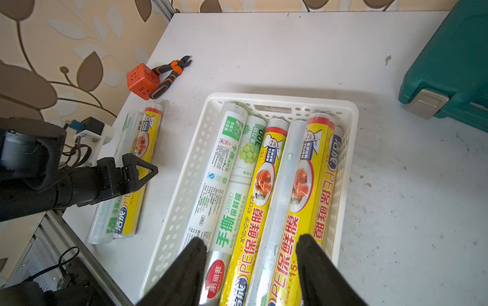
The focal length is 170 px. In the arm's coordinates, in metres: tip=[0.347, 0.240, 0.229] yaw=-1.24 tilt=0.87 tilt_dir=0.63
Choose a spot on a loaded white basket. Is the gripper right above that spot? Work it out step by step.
Loaded white basket: at (190, 164)
Going straight down, the gripper lands at: (283, 231)
Offset right in the image: about -0.162 m
Offset up in the image: about 0.099 m
Image right, in the arm's axes = (cos(yaw), sin(yaw)) = (cos(-1.24), sin(-1.24)) = (0.325, -0.946)
Image up, in the arm's axes = (-sin(yaw), cos(yaw)) = (0.946, 0.325)
Move = offset right * image right + offset up * image up = -0.162 * (0.325, -0.946) + 0.099 * (0.946, 0.325) = (0.041, 0.185) m
Target = tip + move = (0.347, 0.240) + (0.041, 0.185) = (0.388, 0.425) m
Distance to move = sqrt(0.041^2 + 0.185^2) = 0.189 m
Lined up (within 0.02 m)? 0.189 >= 0.02, so no
